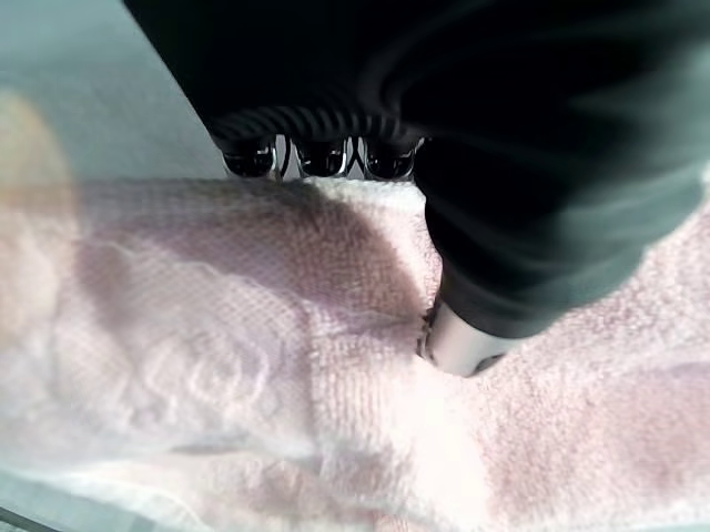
the spot at pixel [531, 170] camera range - 6.2 cm
the spot at pixel [16, 450] depth from viewpoint - 16.6 cm
the spot at pixel [181, 42] depth estimate - 7.6 cm
camera range to the spot at pixel [184, 499] - 17.4 cm
